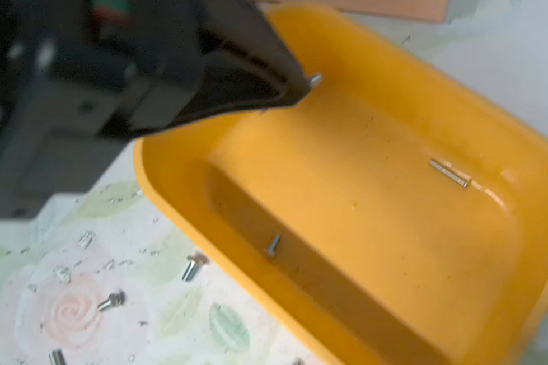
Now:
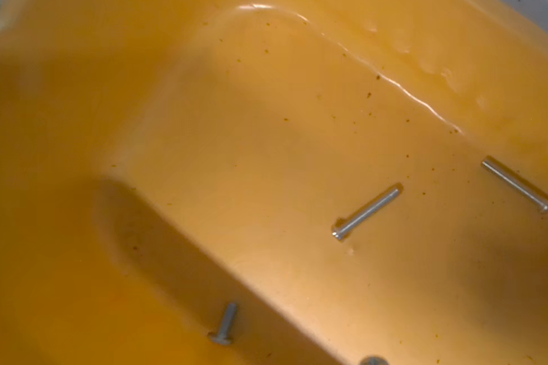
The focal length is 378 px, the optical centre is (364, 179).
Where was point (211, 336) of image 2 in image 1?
[263, 250]
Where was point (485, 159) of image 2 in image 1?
[430, 160]
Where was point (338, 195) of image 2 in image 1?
[346, 178]
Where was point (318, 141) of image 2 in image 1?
[335, 150]
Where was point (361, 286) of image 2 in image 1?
[357, 229]
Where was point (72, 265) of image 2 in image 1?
[193, 196]
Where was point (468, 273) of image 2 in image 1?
[423, 223]
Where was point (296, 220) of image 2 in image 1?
[320, 191]
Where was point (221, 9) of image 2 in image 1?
hidden
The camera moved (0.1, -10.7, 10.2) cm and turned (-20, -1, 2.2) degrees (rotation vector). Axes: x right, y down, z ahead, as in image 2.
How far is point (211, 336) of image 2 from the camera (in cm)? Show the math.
Same point in image 1: (263, 250)
Lens distortion: small, but non-square pixels can throw off triangulation
Depth by eye ≈ 16.5 cm
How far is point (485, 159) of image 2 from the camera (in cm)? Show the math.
Same point in image 1: (430, 160)
Lens distortion: small
Corrected for the turn = (430, 160) rotated by (20, 1, -2.2) degrees = (439, 16)
Parallax in y = 16 − 159 = -143 px
Pixels from centre = 16 − 179 = -163 px
Depth = (focal length × move down − pixels from centre × move ahead) ÷ parallax = (378 × (-10.7) − (-163) × 10.2) ÷ (-143) = (-4044.6 − (-1662.6)) ÷ (-143) = -2382 ÷ (-143) = 16.7 cm
